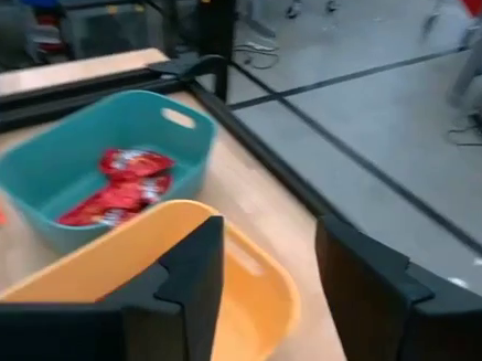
wrist frame vert delta from the gripper axis to the orange bin @ [259, 311]: 0.17 metres down
side offset from the gripper to the glossy teal plastic bin @ [49, 176]: 0.22 metres to the left
